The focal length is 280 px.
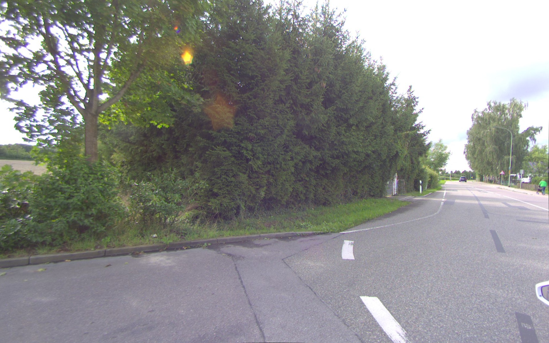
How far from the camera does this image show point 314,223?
875cm

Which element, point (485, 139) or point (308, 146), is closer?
point (308, 146)

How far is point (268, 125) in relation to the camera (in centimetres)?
777

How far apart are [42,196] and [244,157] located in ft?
14.8

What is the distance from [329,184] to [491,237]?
597cm

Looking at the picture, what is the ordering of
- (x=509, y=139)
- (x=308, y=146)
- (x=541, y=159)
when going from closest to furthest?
(x=308, y=146) → (x=541, y=159) → (x=509, y=139)

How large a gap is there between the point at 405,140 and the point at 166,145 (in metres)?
16.2

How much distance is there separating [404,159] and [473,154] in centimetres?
6165

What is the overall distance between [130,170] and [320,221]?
8.96 m

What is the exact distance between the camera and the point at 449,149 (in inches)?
1555

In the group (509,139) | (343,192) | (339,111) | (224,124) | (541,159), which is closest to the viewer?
(224,124)

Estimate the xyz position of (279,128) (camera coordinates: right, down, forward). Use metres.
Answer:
(0.08, -1.29, 8.31)

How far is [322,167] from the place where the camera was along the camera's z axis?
35.4 ft

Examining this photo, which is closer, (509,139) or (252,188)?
(252,188)

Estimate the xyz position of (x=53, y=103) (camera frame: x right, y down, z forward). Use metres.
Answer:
(-4.63, -1.40, 5.84)

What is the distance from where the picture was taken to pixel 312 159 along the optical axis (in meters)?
10.2

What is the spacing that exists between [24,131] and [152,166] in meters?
5.76

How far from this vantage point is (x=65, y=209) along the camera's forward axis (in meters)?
5.09

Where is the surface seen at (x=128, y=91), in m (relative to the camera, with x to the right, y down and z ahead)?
(-3.52, -1.86, 6.68)

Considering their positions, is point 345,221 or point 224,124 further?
point 345,221

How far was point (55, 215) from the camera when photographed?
4930mm

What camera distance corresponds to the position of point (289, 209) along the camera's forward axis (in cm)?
985

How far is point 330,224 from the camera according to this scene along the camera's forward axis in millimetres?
8354
